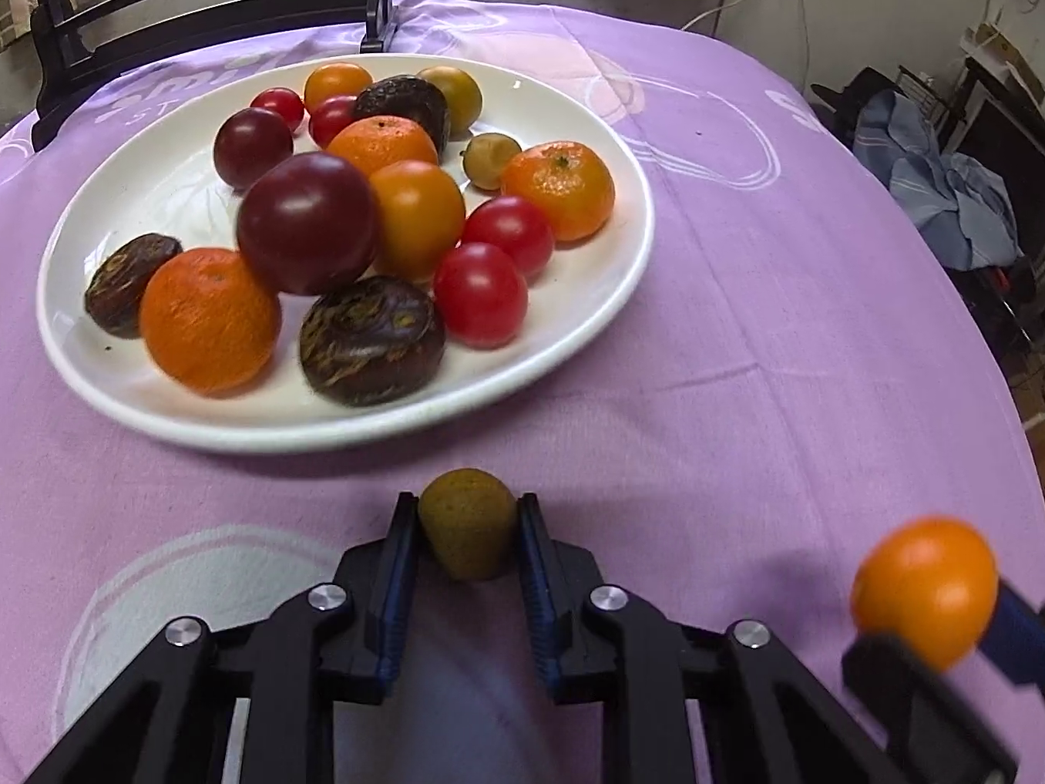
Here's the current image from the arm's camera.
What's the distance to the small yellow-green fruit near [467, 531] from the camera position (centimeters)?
Around 10.6 centimeters
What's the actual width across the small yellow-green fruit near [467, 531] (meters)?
Around 0.023 meters
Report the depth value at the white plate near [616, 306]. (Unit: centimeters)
Around 12.5 centimeters
